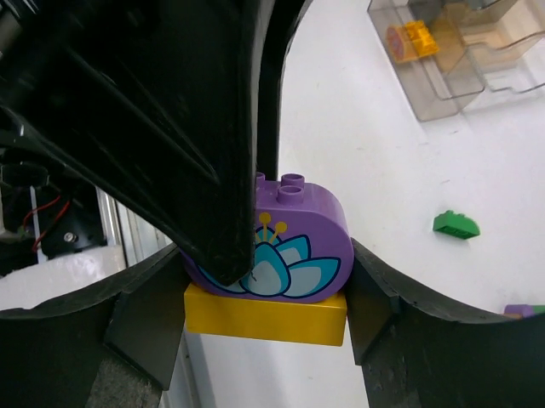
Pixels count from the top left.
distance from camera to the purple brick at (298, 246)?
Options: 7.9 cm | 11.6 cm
11.6 cm
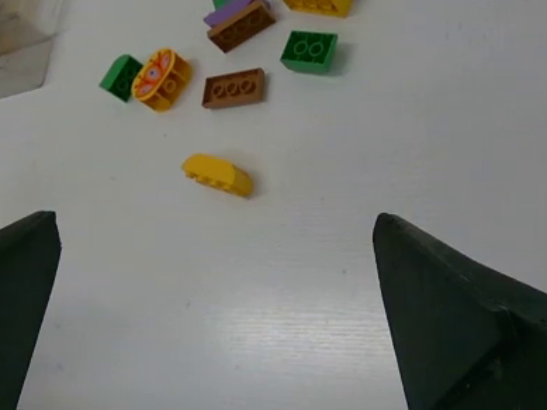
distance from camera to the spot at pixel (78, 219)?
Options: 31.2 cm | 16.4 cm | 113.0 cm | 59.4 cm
59.4 cm
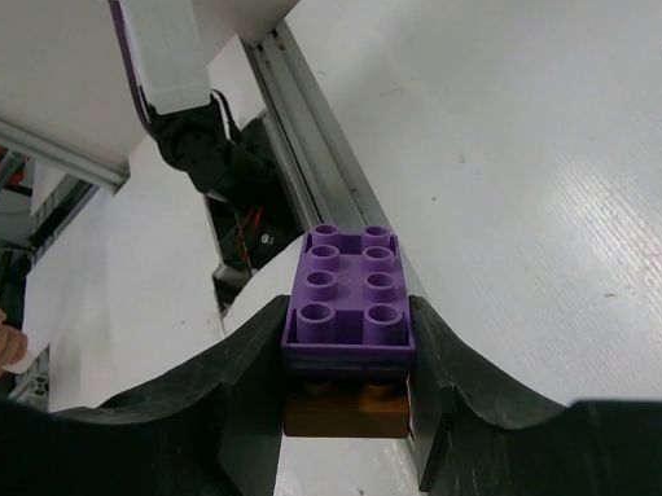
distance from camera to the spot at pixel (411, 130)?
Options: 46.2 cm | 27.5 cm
46.2 cm
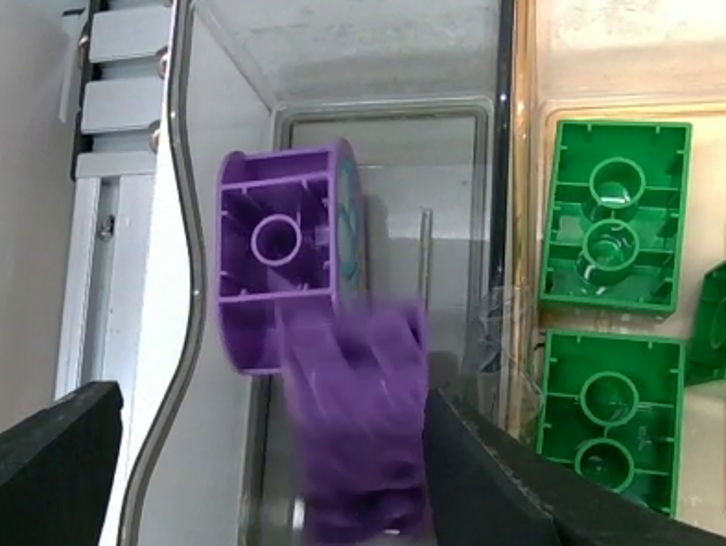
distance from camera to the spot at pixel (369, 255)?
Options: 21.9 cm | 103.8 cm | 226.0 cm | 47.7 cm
21.9 cm
